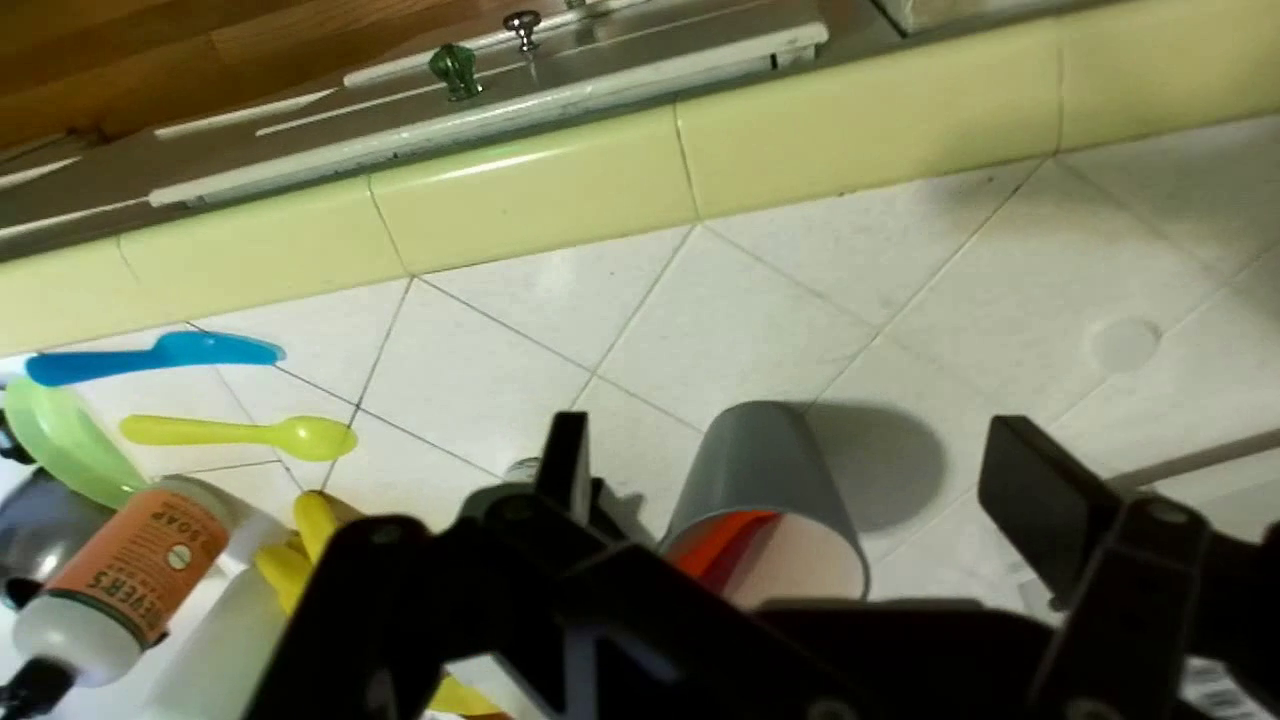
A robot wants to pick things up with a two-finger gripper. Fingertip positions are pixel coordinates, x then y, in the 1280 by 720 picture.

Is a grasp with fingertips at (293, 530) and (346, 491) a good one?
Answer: No

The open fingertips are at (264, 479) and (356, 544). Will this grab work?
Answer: Yes

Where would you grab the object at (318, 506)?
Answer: [[278, 511], [362, 513]]

